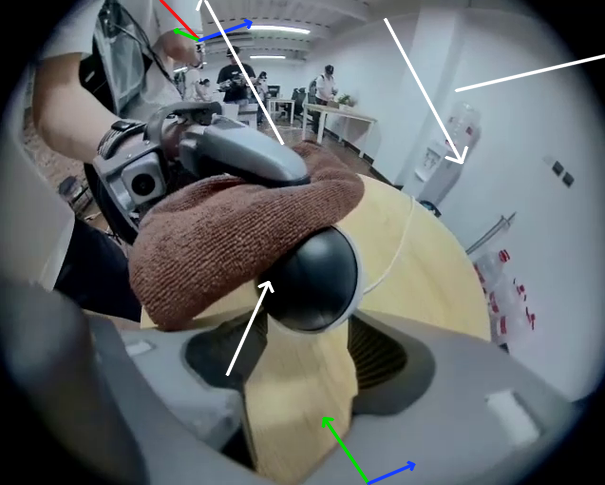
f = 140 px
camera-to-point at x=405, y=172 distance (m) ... 1.41
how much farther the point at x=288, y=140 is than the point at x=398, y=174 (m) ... 0.96
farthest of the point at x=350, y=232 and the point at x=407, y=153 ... point at x=407, y=153
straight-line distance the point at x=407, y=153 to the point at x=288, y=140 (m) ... 2.10
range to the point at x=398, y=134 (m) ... 1.28
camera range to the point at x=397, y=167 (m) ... 1.43
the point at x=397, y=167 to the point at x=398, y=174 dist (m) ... 0.10
